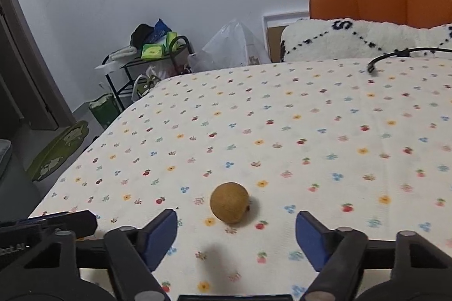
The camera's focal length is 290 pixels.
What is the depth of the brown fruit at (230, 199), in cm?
18.9
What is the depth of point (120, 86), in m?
2.047
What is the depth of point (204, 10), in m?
1.592
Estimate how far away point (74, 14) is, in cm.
187.1
